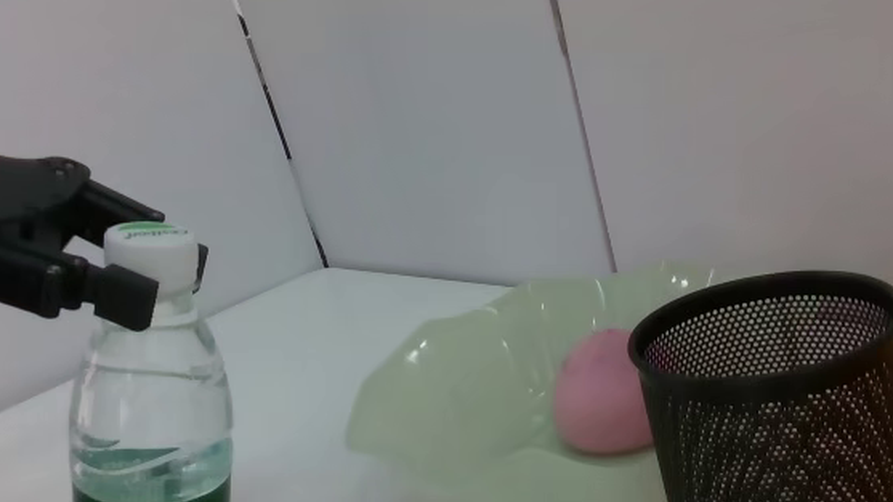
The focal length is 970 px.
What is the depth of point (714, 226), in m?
0.572
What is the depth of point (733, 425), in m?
0.282
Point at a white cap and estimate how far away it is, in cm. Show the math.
Position in the image: (153, 249)
Edge pixels: (105, 244), (200, 271)
Span in pixels = √((200 − 105)² + (271 − 244)²) = 99 px
True span ≈ 3.2 cm
Distance from the camera = focal length × true span / span in pixels = 970 × 3.2 / 99 = 31.4 cm
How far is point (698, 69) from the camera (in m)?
0.535
